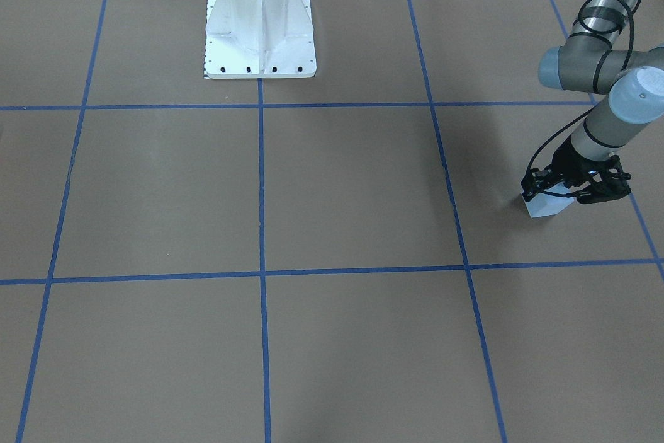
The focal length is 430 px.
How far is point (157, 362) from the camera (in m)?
0.76
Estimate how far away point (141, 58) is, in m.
1.04
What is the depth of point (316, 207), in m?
0.90
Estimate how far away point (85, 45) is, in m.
1.05
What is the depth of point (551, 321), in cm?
82.0
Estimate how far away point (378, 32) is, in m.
1.12
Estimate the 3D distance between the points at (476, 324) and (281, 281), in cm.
37.4
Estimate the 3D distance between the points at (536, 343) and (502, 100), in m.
0.57
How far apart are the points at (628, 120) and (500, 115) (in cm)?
38.1
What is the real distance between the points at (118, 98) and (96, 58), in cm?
13.0
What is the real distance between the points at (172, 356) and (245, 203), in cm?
32.4
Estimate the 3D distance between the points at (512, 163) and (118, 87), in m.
0.91
